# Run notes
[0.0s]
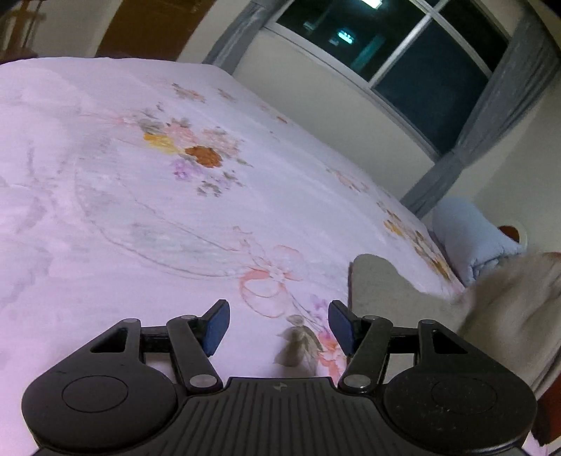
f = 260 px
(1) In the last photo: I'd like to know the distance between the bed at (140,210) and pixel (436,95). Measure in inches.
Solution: approximately 81.5 inches
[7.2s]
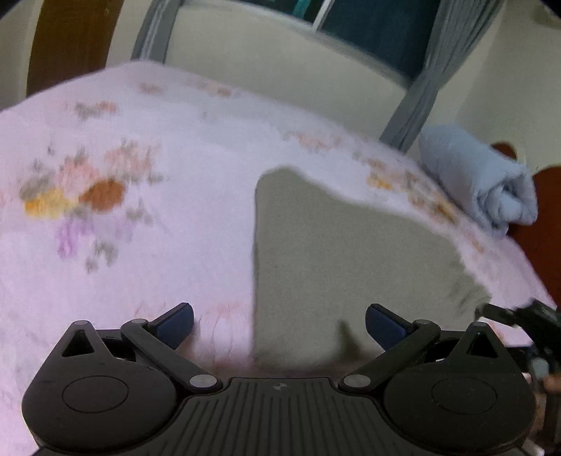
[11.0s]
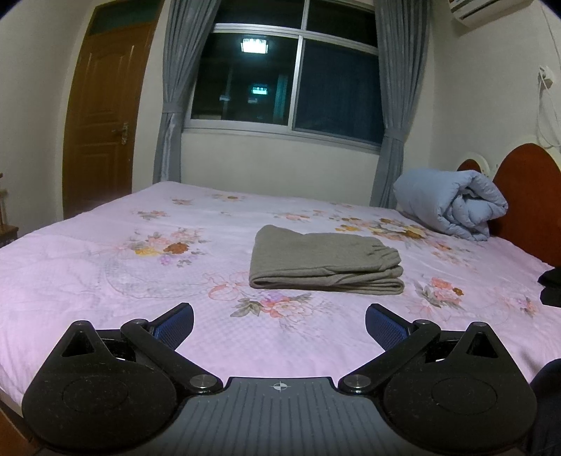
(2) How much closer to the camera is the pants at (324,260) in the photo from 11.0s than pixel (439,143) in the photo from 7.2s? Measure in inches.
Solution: 20.2 inches
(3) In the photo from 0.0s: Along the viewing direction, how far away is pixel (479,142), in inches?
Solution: approximately 56.0 inches
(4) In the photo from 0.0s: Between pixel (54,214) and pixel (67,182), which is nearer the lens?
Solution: pixel (54,214)
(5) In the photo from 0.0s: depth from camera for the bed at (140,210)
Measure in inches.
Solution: approximately 8.1 inches
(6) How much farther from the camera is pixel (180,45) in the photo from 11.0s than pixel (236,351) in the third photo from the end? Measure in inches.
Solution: 50.2 inches
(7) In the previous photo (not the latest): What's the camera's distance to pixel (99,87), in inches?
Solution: approximately 18.5 inches
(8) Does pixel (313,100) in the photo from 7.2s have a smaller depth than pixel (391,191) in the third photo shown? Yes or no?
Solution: yes
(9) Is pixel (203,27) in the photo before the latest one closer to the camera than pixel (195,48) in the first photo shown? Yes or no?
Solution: yes
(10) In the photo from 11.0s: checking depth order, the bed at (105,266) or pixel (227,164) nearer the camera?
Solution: the bed at (105,266)
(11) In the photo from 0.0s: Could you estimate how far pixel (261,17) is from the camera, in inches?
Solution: approximately 46.4 inches
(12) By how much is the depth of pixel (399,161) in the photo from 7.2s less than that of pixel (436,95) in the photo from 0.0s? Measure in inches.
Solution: 18.2 inches
